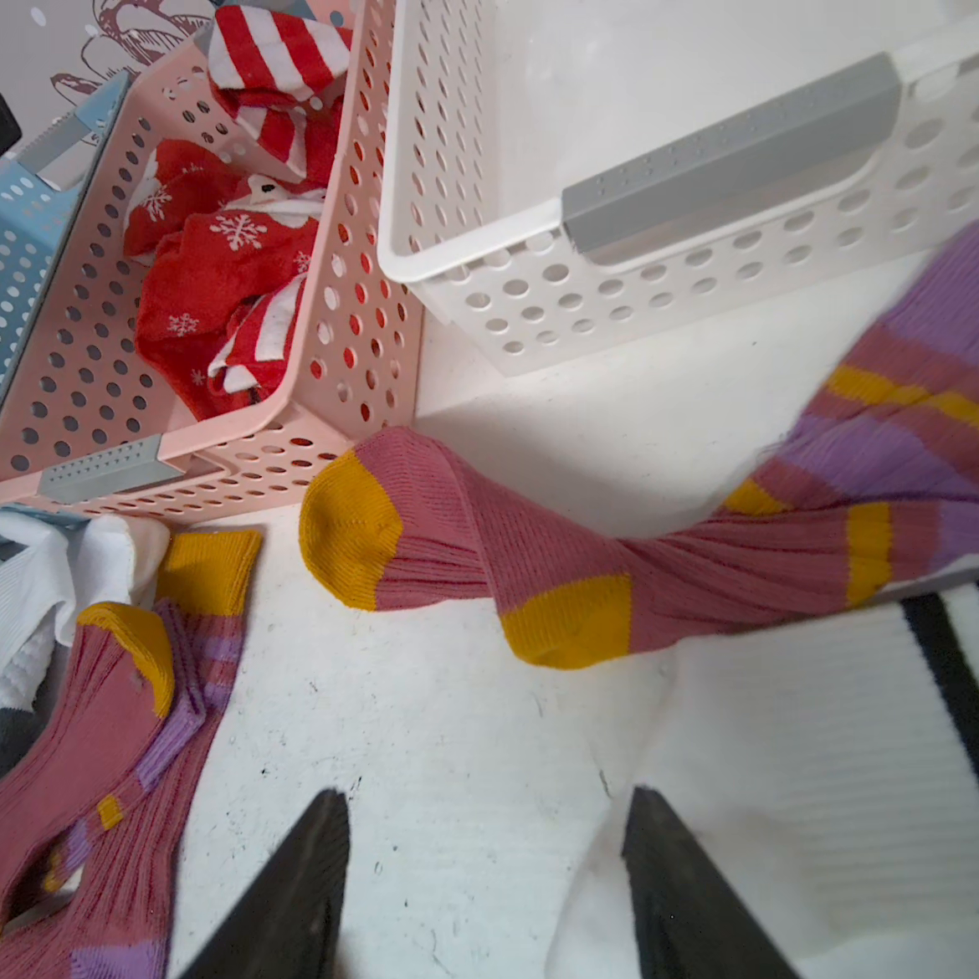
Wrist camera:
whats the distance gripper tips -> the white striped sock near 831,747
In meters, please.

0.117

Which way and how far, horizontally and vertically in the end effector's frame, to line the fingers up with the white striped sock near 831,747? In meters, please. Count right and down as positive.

[0.097, 0.042]

